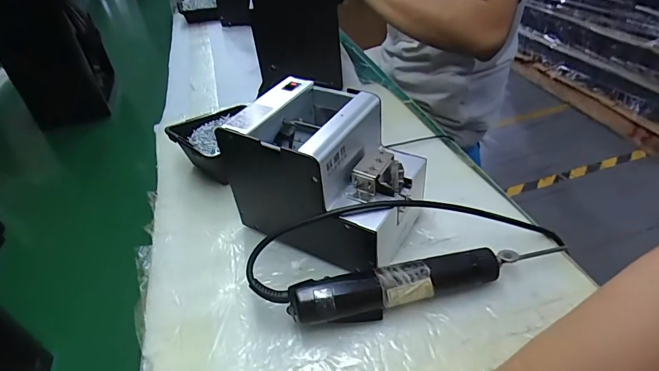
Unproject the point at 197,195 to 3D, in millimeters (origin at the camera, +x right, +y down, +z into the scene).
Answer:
(-180, 13, 550)

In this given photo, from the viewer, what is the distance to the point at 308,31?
65.6 cm

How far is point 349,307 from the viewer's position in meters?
0.366

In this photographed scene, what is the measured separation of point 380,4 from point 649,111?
5.041 ft

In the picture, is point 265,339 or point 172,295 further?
point 172,295

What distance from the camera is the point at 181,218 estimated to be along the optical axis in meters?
0.517

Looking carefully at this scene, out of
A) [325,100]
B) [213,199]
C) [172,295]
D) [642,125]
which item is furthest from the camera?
[642,125]

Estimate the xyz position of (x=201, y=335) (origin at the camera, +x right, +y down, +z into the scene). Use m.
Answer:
(-0.121, 0.143, 0.382)

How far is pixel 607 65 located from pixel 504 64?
47.06 inches

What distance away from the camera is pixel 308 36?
0.662m

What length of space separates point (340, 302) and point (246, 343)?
0.095 metres

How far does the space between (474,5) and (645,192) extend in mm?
1310

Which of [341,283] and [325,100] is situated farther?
[325,100]

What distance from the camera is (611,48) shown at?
1688mm

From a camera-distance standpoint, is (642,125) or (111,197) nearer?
(111,197)

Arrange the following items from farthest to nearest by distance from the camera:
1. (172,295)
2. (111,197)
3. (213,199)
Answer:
(111,197), (213,199), (172,295)

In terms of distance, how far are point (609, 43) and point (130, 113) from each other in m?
1.854

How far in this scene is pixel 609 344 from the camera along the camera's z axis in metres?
0.158

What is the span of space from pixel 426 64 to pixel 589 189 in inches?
43.12

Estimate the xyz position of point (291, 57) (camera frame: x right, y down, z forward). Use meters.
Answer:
(-0.066, -0.222, 0.697)

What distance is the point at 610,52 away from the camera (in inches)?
67.09

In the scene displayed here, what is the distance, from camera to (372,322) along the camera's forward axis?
37.4cm

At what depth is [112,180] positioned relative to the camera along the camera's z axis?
932 millimetres
